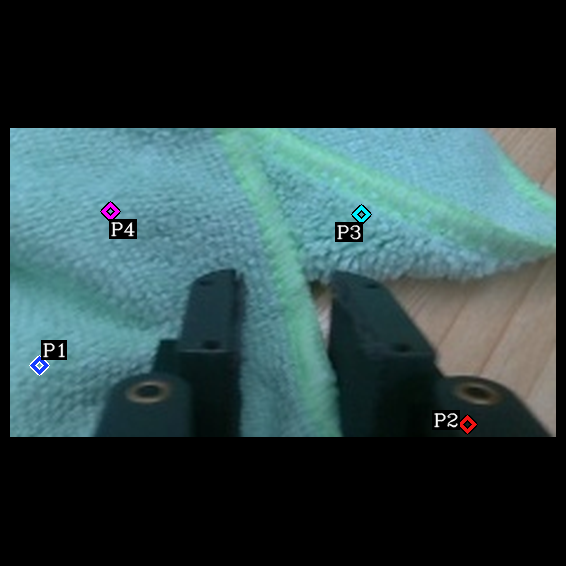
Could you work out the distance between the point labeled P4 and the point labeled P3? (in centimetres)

5.2 centimetres

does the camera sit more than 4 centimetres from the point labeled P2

yes

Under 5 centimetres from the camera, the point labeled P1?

no

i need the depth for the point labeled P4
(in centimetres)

10.1 centimetres

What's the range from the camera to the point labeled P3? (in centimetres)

11.0 centimetres

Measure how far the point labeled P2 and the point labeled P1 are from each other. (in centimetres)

7.2 centimetres

